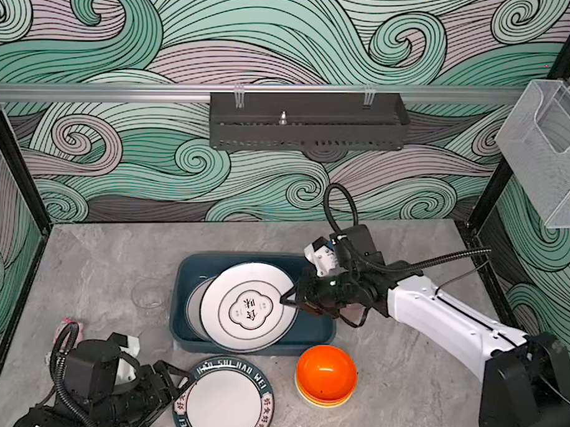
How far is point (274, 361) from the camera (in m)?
0.98
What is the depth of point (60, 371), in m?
0.56
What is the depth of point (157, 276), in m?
1.13
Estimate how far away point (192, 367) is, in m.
0.94
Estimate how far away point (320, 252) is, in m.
0.86
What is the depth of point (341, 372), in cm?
86.1
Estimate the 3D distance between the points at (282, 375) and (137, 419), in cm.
39.0
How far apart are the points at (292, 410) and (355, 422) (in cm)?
12.4
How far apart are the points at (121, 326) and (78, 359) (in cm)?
47.4
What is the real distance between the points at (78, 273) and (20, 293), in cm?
16.2
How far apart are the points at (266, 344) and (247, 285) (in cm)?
14.9
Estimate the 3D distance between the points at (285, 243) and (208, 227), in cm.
21.6
